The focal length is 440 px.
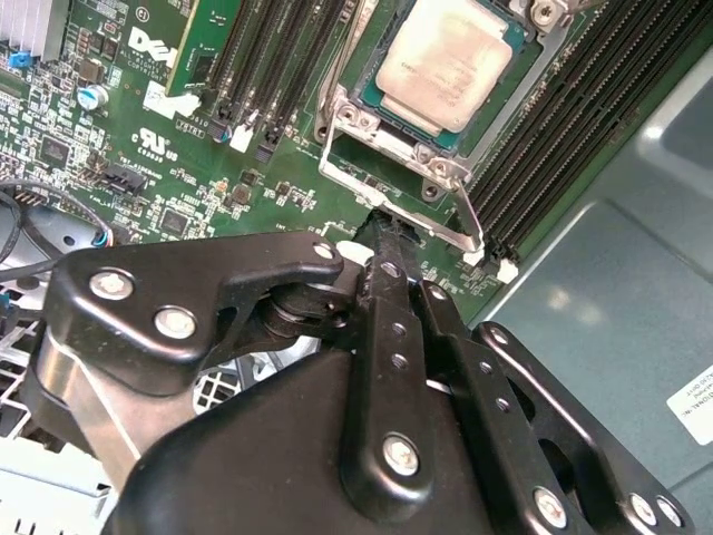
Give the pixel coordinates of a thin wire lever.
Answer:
(471, 217)

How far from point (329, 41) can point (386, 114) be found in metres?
0.036

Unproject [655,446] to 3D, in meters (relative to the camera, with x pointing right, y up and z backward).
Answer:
(0.091, -0.054, -0.131)

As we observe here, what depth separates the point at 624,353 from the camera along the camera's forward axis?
154 mm

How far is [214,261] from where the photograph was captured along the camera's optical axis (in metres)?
0.088

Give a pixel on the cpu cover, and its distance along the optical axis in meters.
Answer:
(436, 167), 0.195 meters

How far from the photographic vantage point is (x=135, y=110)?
0.187 meters

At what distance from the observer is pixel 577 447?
0.306 ft

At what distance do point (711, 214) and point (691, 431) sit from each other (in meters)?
0.072

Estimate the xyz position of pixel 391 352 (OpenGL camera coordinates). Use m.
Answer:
(0.007, -0.016, -0.084)

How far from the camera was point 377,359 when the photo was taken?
8.0 cm

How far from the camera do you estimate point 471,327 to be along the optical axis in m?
0.246

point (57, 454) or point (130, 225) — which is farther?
point (130, 225)

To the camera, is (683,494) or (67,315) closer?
(67,315)

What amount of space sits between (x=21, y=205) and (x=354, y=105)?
0.166 meters

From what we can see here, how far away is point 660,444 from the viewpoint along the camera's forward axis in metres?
0.130

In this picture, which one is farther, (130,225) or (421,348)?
(130,225)

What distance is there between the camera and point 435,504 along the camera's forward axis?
0.064m

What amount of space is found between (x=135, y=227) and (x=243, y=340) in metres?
0.145
